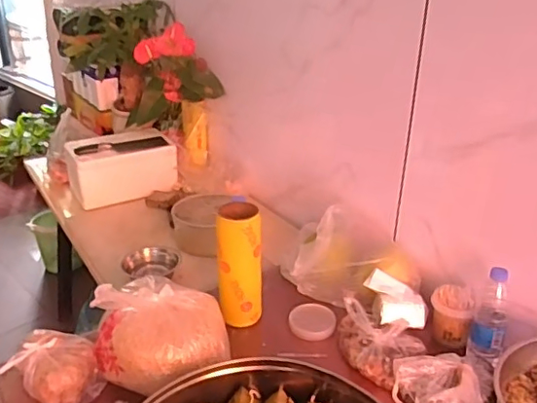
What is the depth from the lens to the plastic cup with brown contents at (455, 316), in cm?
117.9
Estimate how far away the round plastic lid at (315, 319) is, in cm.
123.3
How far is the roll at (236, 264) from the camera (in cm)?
119.8
